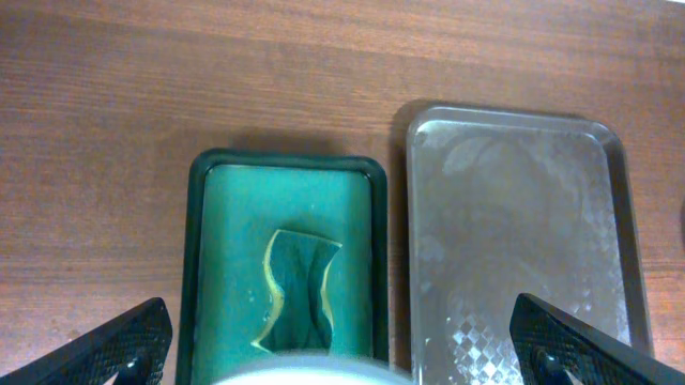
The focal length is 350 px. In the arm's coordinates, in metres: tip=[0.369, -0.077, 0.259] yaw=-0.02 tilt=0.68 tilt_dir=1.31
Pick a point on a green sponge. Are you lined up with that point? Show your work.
Green sponge: pixel (294, 288)
Spot straight below the gripper: (293, 278)
Offset right in the image ≈ 0.002 m
Offset up in the image ≈ -0.010 m
Image right, in the arm's axes = (cos(yaw), sin(yaw)) = (cos(-0.02), sin(-0.02)) = (1.000, -0.020)
Image up, in the arm's axes = (-sin(yaw), cos(yaw)) = (0.020, 1.000)
Move = offset right × image right + offset up × image up = 0.002 × (1.000, -0.020) + (-0.010) × (0.020, 1.000) = (0.002, -0.010) m
Target = tip + move = (0.369, -0.077) + (0.002, -0.010) = (0.371, -0.087) m
Length of the move = √(0.002² + (-0.010)²) = 0.010 m
Lined up (within 0.02 m)? 0.010 < 0.02, so yes
